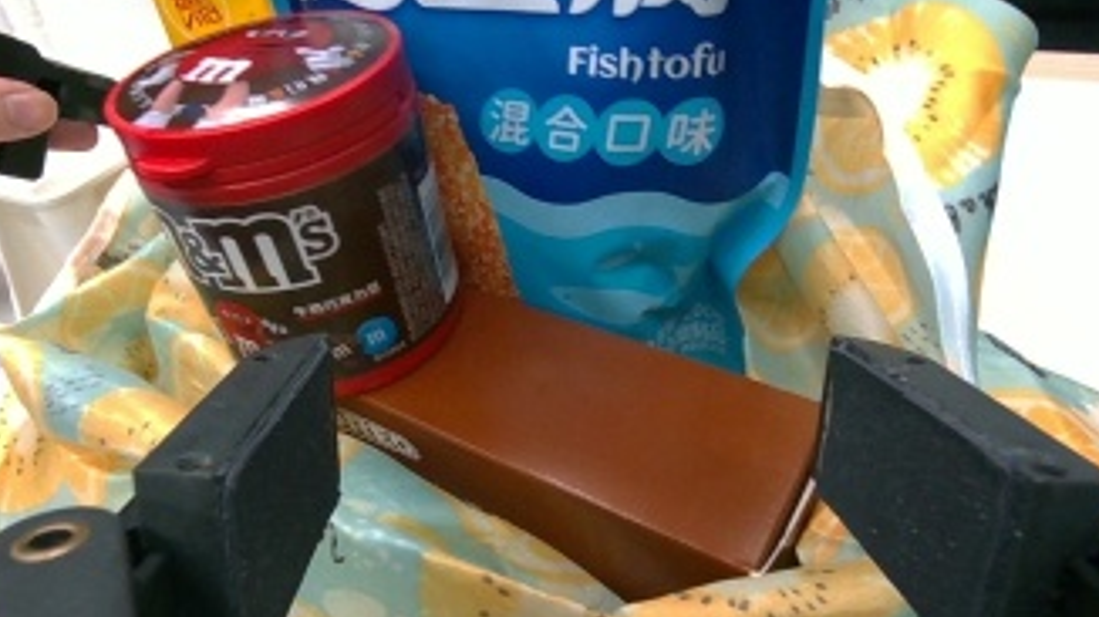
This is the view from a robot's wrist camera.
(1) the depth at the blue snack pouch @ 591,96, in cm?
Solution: About 17.2 centimetres
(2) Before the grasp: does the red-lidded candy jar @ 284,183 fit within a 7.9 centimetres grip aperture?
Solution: Yes
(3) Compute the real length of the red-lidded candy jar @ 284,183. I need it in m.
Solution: About 0.086 metres
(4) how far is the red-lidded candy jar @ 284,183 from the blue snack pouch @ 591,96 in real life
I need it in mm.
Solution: About 74 millimetres
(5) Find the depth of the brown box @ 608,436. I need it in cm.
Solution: About 16.4 centimetres
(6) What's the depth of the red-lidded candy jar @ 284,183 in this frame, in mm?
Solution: About 144 millimetres
